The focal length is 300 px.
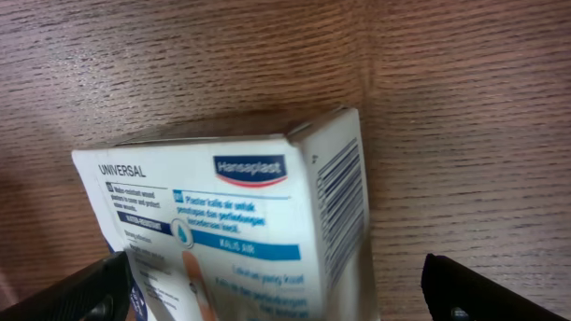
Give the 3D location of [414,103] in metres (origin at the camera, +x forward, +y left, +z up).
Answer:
(0.107, -0.046, 0.020)

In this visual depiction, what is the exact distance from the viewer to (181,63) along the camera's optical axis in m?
0.110

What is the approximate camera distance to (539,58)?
0.098 meters

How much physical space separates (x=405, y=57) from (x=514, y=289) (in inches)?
4.14

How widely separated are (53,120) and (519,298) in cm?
16.3

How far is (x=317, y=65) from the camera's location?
0.106 meters

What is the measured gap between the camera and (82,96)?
11.8cm

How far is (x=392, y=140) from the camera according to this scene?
0.111m

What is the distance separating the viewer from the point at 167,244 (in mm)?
83

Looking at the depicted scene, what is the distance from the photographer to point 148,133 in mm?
119

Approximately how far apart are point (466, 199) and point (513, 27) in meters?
0.061

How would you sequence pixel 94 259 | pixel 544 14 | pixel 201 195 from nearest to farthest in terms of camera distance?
pixel 201 195 → pixel 544 14 → pixel 94 259

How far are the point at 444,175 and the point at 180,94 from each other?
10.4cm

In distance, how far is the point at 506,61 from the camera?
100mm

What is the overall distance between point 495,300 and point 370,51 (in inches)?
3.12

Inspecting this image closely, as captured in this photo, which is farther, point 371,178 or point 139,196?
point 371,178

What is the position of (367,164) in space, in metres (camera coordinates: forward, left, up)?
(0.115, -0.031, -0.002)

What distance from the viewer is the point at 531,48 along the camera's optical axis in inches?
3.86

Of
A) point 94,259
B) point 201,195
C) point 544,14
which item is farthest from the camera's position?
point 94,259

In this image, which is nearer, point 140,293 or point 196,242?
point 196,242

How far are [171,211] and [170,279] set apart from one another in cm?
2.4

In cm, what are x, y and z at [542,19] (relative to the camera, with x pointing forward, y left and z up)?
(9.5, -8.2, 4.5)

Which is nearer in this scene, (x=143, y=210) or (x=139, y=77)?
(x=143, y=210)
